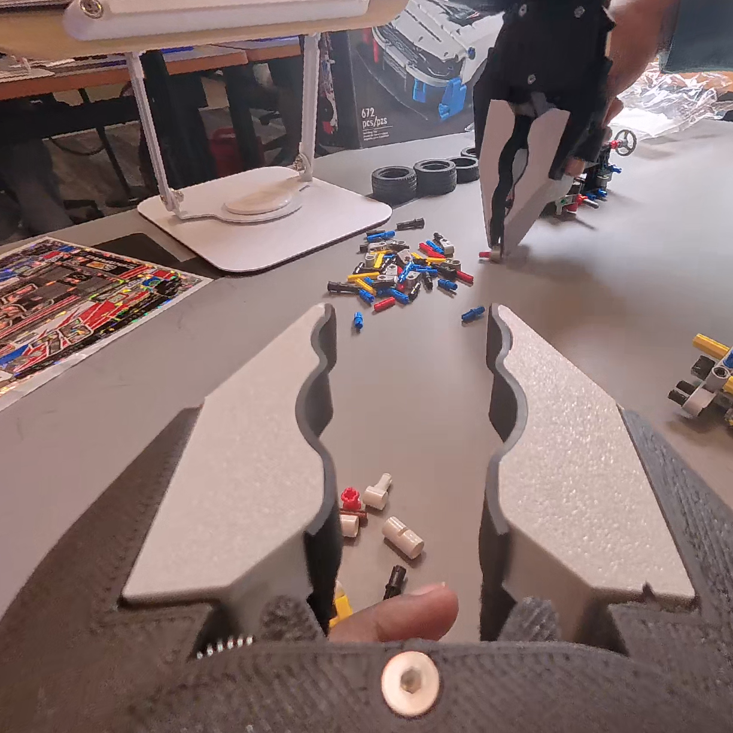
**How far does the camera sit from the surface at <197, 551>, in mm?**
Roughly 71 millimetres from the viewpoint.

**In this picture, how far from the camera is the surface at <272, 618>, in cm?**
I'd estimate 6.1 centimetres.

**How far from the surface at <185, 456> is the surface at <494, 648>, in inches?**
It's about 2.3 inches.

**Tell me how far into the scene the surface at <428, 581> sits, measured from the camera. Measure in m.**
The depth is 0.176 metres.

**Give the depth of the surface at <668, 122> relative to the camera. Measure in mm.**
That's 505 millimetres.

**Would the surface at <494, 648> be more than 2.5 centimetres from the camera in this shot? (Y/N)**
Y

